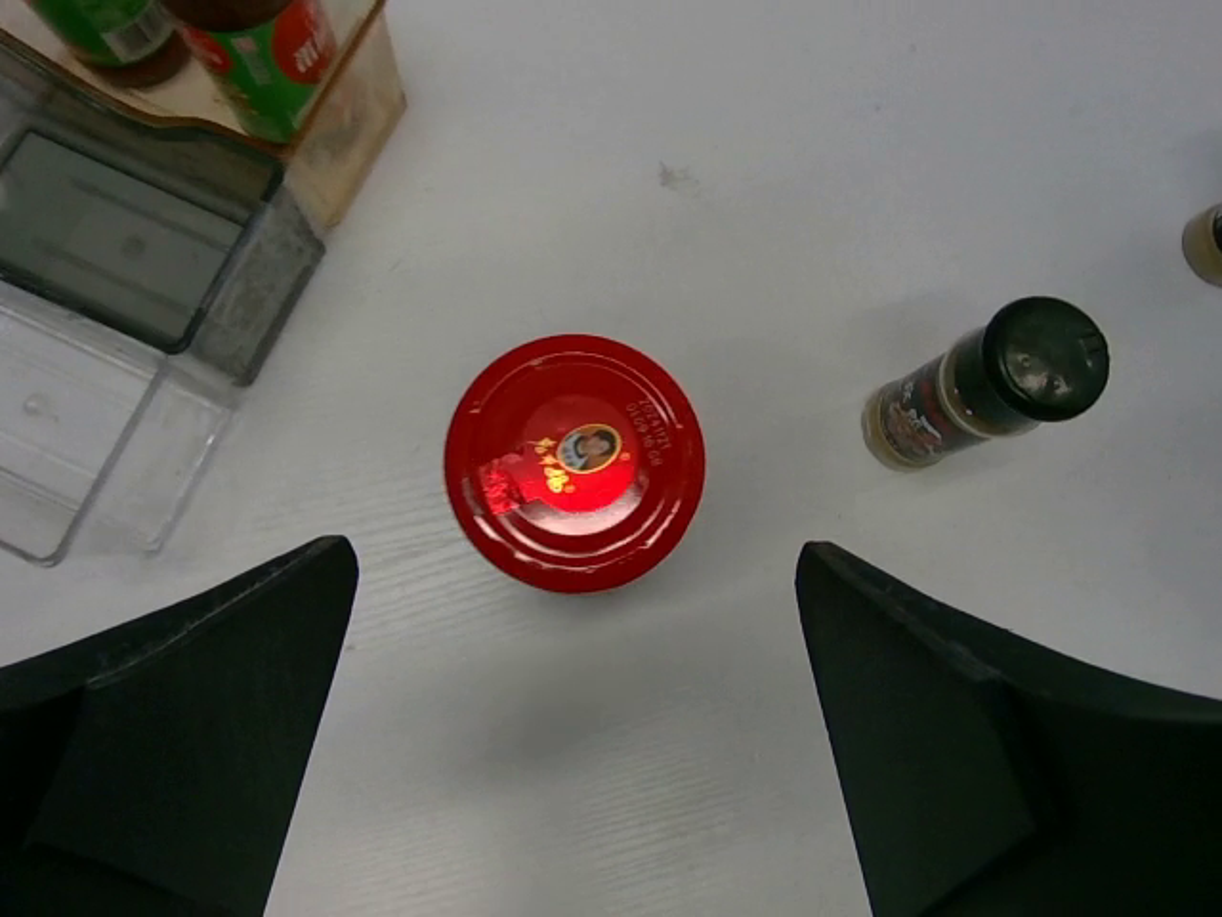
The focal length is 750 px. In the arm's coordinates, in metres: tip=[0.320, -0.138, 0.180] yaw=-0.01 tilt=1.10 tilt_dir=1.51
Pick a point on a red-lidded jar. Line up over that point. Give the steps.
Red-lidded jar: at (573, 461)
Where the gripper would land: (568, 568)
Offset right in the picture ≈ 0.001 m
Offset up in the picture ≈ 0.025 m
Picture right, in the arm's axes = (cos(yaw), sin(yaw)) = (cos(-0.01), sin(-0.01)) = (1.000, -0.010)
Picture up, in the arm's axes = (-sin(yaw), cos(yaw)) = (0.010, 1.000)
Move = offset right × picture right + offset up × picture up = 0.001 × (1.000, -0.010) + 0.025 × (0.010, 1.000) = (0.001, 0.025) m
Target = tip + move = (0.320, -0.138) + (0.001, 0.025) = (0.321, -0.113) m
Length of the move = √(0.001² + 0.025²) = 0.025 m
Lined up already (within 0.02 m)? 0.025 ≥ 0.02, so no
